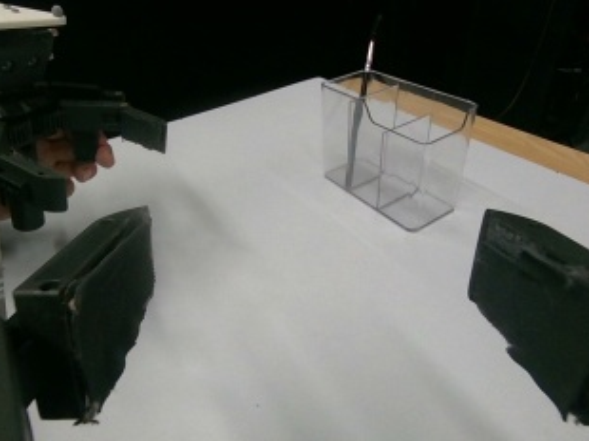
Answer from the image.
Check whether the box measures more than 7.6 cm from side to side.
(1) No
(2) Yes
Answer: 2
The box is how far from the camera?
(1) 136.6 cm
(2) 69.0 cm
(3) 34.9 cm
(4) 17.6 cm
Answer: 3
